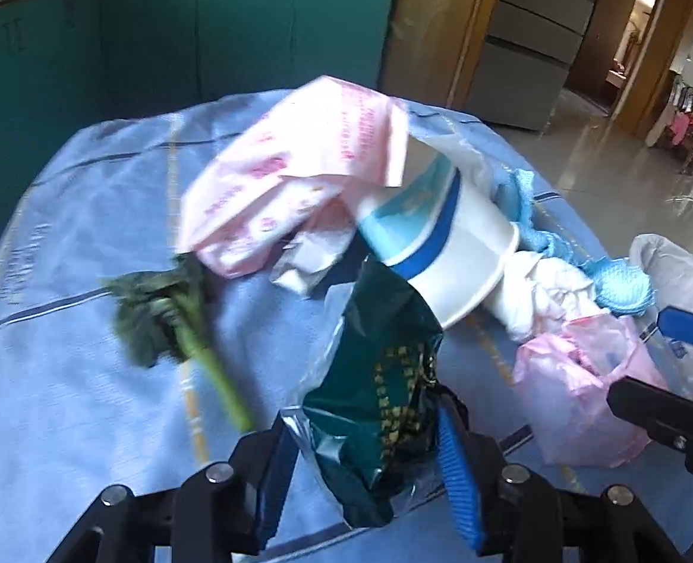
### How far is the spot at column 477, row 320 from where the picture was taken?
204 mm

### How far off is the spot at column 68, row 345 from whoever took this picture?
161 mm

### Estimate how far the spot at column 297, row 345 lies from the spot at column 552, row 283 in the physical scene.
137 mm

### So how far away from us is the spot at column 552, row 283 in this picture?
171 mm

### Please determine how far apart the spot at column 160, row 232 and the spot at column 68, row 345 are.
100 mm

### How far does the camera sit from the spot at column 160, row 232?
227 mm

